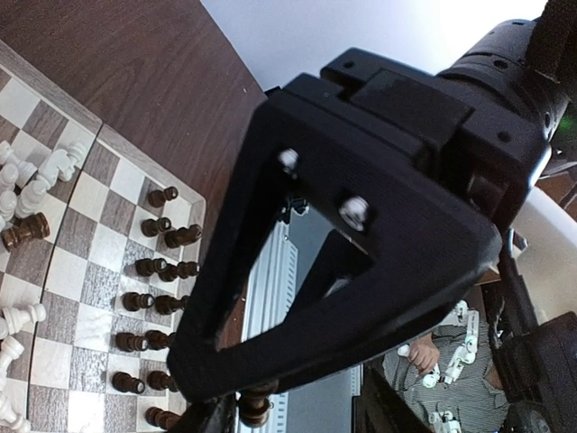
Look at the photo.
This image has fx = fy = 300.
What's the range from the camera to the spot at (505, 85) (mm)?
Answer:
~83 millimeters.
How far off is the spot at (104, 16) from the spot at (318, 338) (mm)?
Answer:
~375 millimeters.
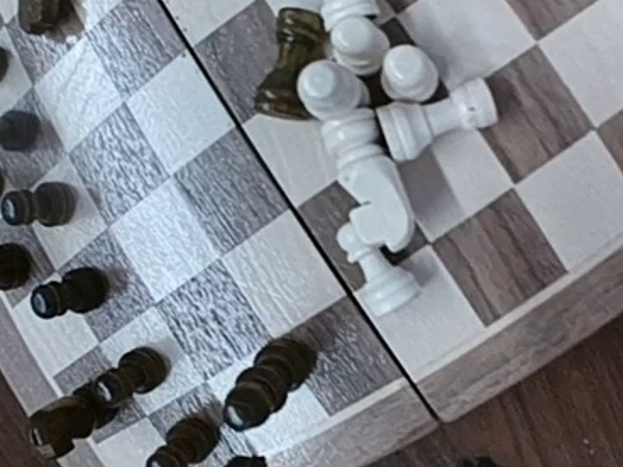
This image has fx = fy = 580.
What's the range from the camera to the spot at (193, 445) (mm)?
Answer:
~180 millimeters.
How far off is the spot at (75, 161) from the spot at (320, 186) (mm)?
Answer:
~88 millimeters.
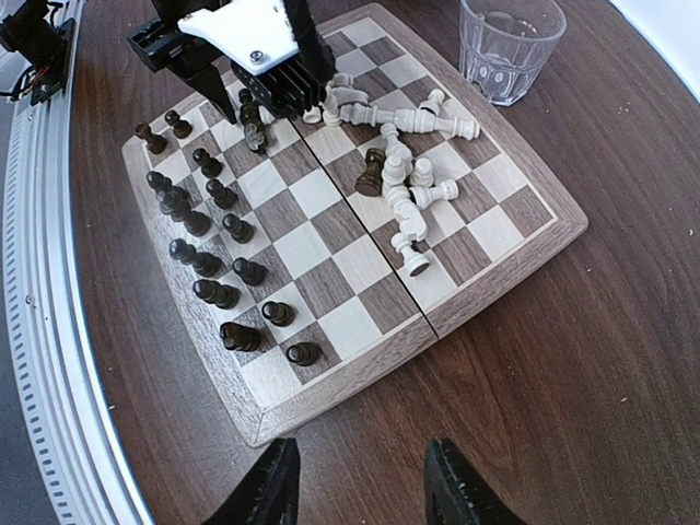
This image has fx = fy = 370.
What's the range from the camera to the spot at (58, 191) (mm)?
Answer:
~315 millimeters.
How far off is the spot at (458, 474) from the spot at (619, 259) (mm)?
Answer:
~266 millimeters.
